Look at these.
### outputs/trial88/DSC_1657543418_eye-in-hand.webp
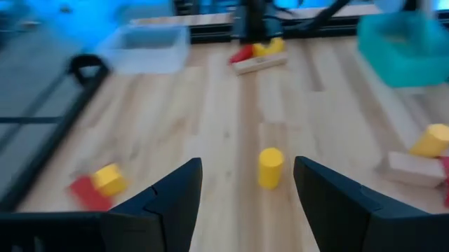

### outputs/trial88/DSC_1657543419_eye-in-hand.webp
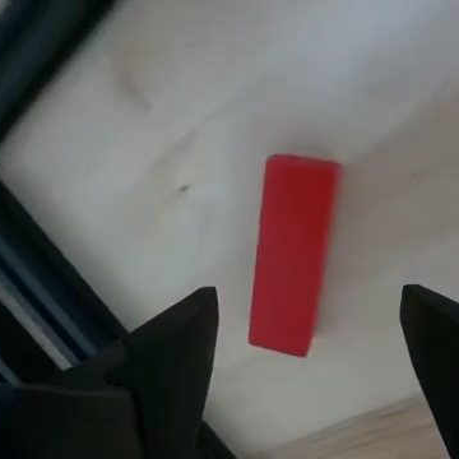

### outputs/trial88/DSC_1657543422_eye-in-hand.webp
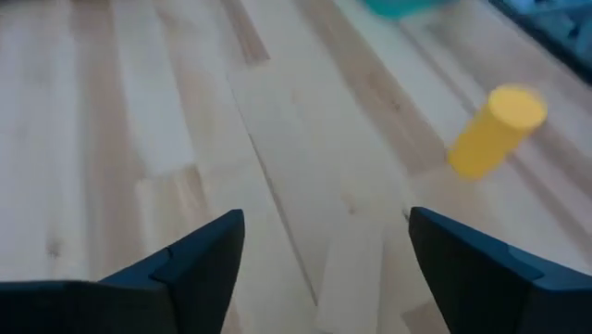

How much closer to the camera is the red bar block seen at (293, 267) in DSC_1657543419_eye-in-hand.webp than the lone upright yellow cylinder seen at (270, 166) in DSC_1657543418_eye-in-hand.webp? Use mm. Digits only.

124

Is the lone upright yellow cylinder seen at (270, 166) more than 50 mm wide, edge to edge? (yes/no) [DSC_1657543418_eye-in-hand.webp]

No.

